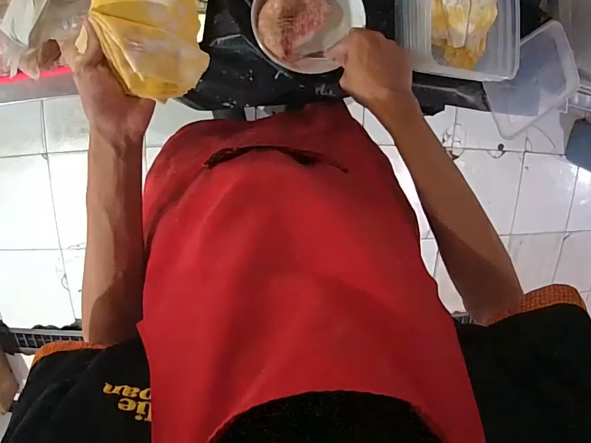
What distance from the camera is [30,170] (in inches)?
55.85

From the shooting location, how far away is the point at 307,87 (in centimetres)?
64.0

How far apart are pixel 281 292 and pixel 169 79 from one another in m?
0.242

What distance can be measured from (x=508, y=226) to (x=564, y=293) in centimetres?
169.8

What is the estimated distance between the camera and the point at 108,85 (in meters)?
0.368

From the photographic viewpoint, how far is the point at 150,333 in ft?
0.951

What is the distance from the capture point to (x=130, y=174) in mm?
415

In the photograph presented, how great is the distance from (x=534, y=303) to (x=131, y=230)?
41.8 cm

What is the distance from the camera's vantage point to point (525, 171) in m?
1.747

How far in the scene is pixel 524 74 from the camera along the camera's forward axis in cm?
68.9

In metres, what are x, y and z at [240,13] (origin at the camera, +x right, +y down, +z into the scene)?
(-0.081, -0.319, 0.590)

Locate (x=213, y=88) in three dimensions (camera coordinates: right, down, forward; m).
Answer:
(-0.127, -0.208, 0.632)

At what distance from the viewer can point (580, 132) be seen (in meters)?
1.718

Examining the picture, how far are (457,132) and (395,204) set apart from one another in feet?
4.453

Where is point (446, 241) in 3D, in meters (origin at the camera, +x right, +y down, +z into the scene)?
(0.172, 0.023, 0.461)

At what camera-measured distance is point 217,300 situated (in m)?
0.285
